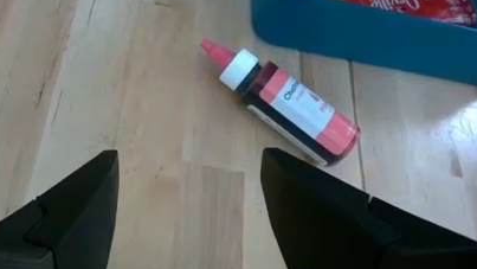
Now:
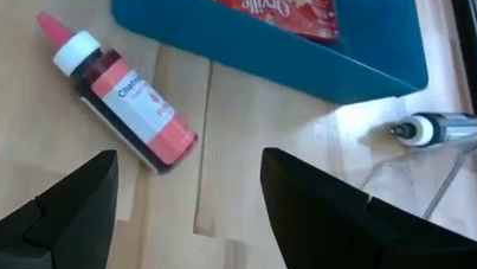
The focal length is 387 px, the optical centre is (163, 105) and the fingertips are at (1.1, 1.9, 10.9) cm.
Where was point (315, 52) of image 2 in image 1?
[459, 35]
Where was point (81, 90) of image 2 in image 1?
[247, 100]
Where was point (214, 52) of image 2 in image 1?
[352, 53]
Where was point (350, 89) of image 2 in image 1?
out of view
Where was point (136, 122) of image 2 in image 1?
[303, 120]
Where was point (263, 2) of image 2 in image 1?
[391, 0]
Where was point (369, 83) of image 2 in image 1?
out of view
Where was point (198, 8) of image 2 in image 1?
[336, 14]
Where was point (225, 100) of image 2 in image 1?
[370, 95]
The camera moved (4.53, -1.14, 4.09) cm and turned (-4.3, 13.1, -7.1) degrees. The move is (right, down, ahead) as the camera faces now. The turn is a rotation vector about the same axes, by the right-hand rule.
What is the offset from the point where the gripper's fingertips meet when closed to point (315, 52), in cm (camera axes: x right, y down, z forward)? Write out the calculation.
Same point in image 1: (459, 35)
Lens distortion: small, but the shift is too small to rely on once the turn is undone
Estimated depth ≈ 26.0 cm
Right of the camera = (x - centre x) · depth / focal length = (315 - 163) · 26.0 / 387 = 10.2 cm
Down from the camera = (y - centre y) · depth / focal length = (52 - 105) · 26.0 / 387 = -3.6 cm
From the fingertips = (right, down, depth) - fingertips = (10.2, -3.6, 26.0) - (1.1, 1.9, 10.9) = (9.1, -5.5, 15.1) cm
Would the fingertips close on that exact spot? no
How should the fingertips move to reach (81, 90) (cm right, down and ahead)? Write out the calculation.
Same point in image 1: (247, 100)
Lens distortion: small
With the camera's turn undone = (247, 100) rotated by (4.3, -13.1, 7.1) degrees = (159, 76)
Parallax in x = 159 - 81 = 78 px
Pixels from centre = 159 - 163 = -4 px
Depth = (focal length · move right - pixels from centre · move ahead) / parallax = (387 · 4.53 - (-4) · 4.09) / 78 = (1753.11 - (-16.36)) / 78 = 1769.47 / 78 = 22.7 cm
Right of the camera = (x - centre x) · depth / focal length = (81 - 163) · 22.7 / 387 = -4.8 cm
Down from the camera = (y - centre y) · depth / focal length = (90 - 105) · 22.7 / 387 = -0.9 cm
From the fingertips = (right, down, depth) - fingertips = (-4.8, -0.9, 22.7) - (1.1, 1.9, 10.9) = (-5.9, -2.8, 11.8) cm
Would the fingertips close on that exact spot? no
